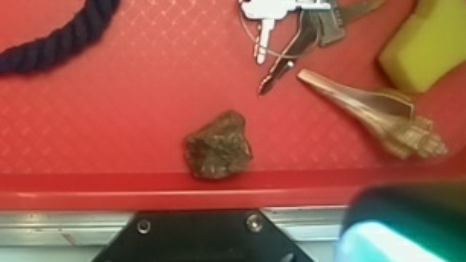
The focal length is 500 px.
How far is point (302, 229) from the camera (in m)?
0.278
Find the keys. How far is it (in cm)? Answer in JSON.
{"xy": [287, 6], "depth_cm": 28.1}
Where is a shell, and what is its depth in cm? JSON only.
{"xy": [375, 111], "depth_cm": 27.5}
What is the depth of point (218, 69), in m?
0.283
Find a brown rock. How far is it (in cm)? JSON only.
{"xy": [217, 146], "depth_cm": 26.8}
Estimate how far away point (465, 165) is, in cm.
27.5
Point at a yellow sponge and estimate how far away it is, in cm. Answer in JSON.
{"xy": [433, 37], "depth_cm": 26.8}
